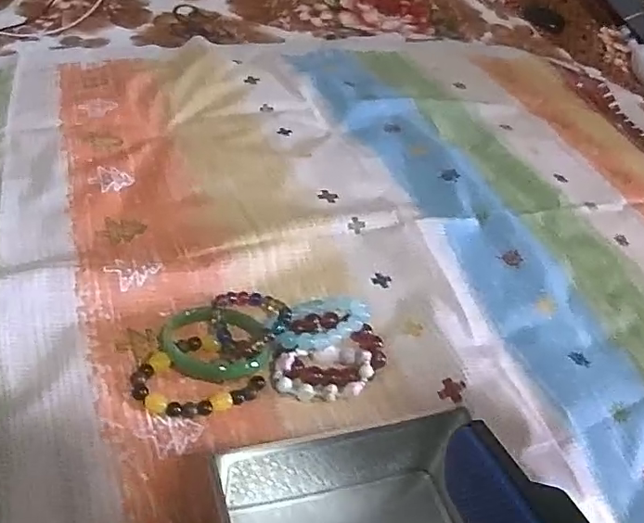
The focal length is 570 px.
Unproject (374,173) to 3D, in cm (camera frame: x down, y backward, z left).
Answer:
(-8.7, -56.6, -5.4)

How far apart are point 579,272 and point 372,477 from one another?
1.072 ft

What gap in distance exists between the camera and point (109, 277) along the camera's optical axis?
1.279 ft

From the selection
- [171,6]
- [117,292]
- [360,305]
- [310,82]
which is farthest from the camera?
[171,6]

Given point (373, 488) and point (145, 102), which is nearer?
point (373, 488)

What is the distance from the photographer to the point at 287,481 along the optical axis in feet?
0.93

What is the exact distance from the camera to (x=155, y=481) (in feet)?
0.96

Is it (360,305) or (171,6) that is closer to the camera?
(360,305)

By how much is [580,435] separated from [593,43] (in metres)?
0.99

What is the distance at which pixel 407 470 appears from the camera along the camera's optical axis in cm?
31.9

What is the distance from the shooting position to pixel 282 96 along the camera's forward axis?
0.66 m

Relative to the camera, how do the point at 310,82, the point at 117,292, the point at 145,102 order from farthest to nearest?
the point at 310,82 > the point at 145,102 > the point at 117,292

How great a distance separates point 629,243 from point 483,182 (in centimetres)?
18.8

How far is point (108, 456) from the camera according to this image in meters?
0.29

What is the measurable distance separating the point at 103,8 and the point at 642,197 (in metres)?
0.83

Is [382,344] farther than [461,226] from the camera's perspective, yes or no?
No

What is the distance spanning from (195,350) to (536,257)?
33.2 centimetres

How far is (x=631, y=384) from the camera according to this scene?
422 mm

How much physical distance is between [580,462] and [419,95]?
0.53 meters

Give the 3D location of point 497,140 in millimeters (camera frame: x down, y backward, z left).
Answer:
(-151, -692, -227)

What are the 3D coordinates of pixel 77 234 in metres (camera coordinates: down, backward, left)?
(-0.023, -0.434, 0.198)

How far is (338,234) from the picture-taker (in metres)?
0.48

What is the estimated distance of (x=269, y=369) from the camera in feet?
1.24
